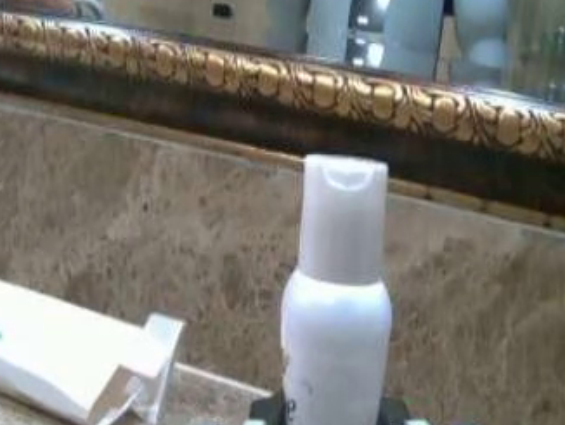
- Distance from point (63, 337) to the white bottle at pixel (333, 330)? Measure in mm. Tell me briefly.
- Close to 222 mm.
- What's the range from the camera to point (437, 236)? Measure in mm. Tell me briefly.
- That's 370 mm.
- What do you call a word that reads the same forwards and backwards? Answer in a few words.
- A palindrome.
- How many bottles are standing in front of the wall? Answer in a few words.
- Just one.
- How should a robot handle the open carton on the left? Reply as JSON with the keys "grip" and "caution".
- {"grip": "hold it lightly by its sides", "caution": "avoid crushing it or catching the open flaps"}
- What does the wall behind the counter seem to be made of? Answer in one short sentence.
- It seems to be made of brown, marble-like stone.
